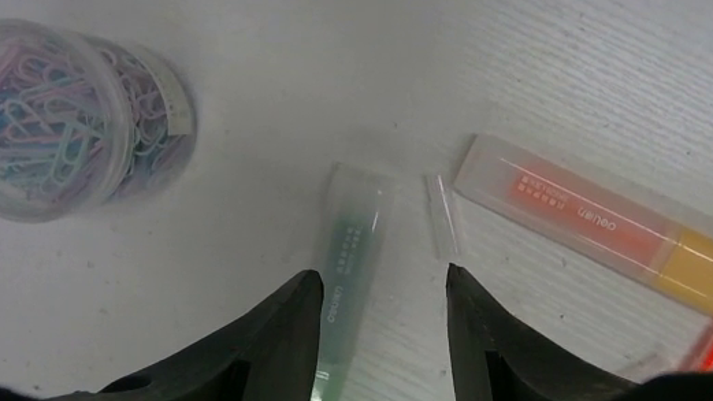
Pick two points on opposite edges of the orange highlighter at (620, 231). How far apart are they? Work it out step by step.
True span ≈ 2.3 cm
Endpoints: (606, 264), (634, 203)
Span in the image = sqrt((634 - 606)^2 + (264 - 203)^2) = 67 px
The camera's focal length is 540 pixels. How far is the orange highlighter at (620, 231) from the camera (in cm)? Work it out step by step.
Depth = focal length * true span / span in the image = 540 * 2.3 / 67 = 18.5 cm
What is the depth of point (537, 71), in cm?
19.1
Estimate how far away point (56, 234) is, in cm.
21.6
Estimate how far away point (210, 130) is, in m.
0.204
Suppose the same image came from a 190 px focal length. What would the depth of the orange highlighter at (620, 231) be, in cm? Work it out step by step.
Depth = focal length * true span / span in the image = 190 * 2.3 / 67 = 6.5 cm
